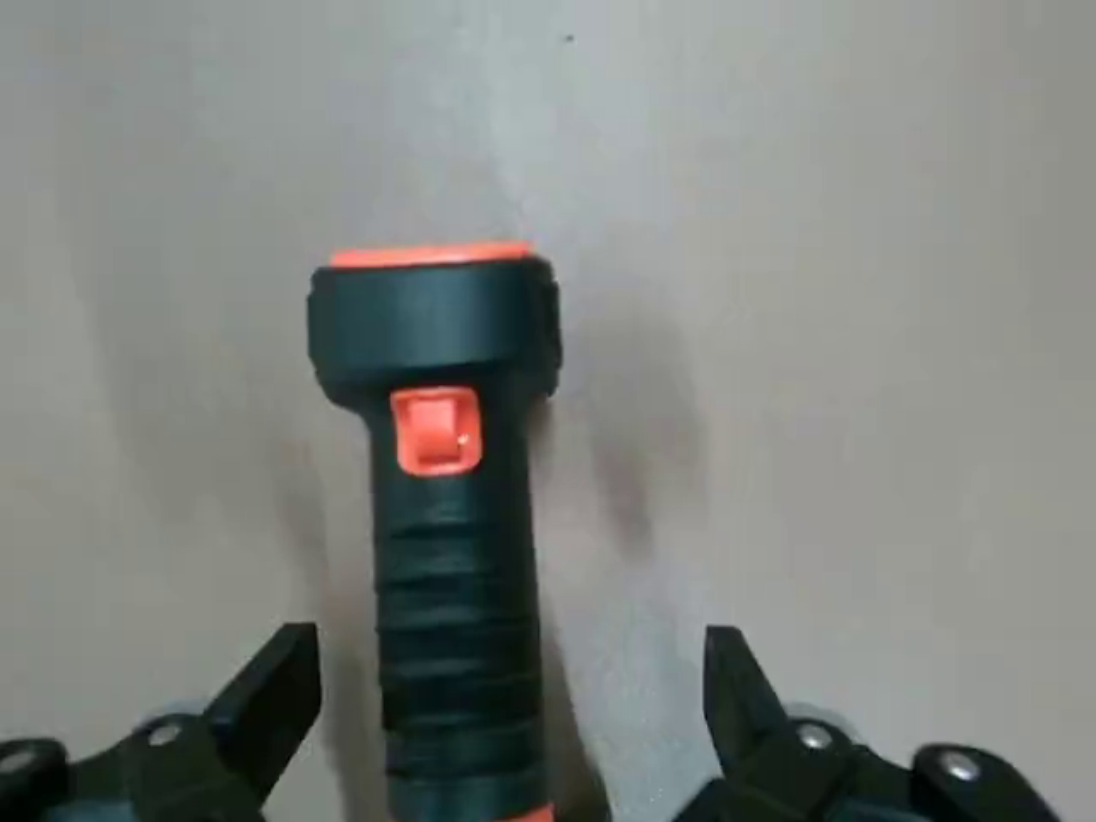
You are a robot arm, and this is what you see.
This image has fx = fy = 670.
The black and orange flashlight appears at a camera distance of twelve centimetres.
